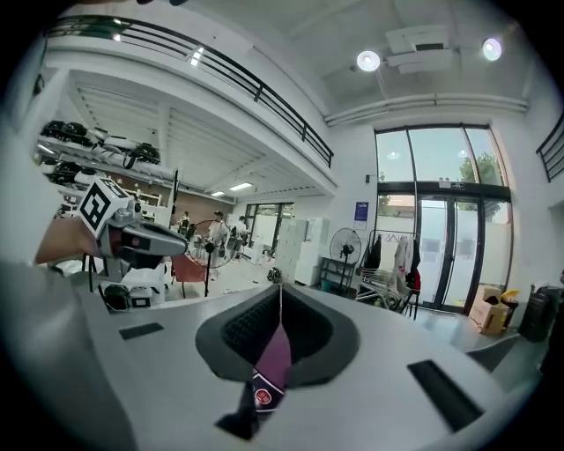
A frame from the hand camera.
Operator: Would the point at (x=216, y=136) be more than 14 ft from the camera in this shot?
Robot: no
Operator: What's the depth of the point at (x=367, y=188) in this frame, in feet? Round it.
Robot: 9 ft
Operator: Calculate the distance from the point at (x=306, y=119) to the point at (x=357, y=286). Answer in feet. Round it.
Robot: 14 ft
